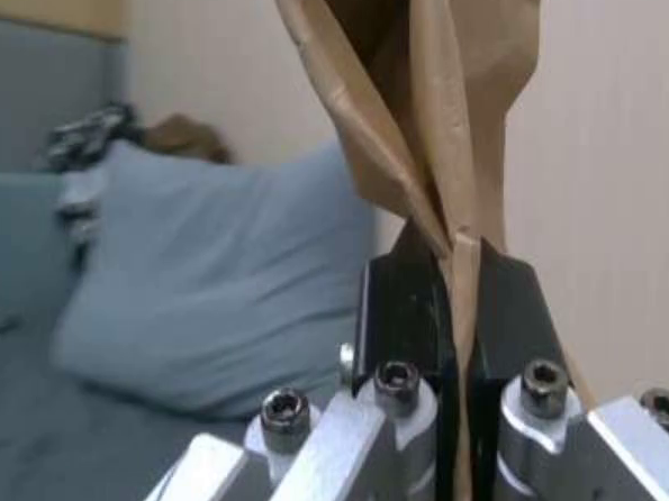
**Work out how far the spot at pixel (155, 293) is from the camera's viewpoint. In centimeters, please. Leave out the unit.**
103.8

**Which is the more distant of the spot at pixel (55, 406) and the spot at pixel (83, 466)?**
spot at pixel (55, 406)

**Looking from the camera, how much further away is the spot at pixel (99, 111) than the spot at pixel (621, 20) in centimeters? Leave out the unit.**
112.6

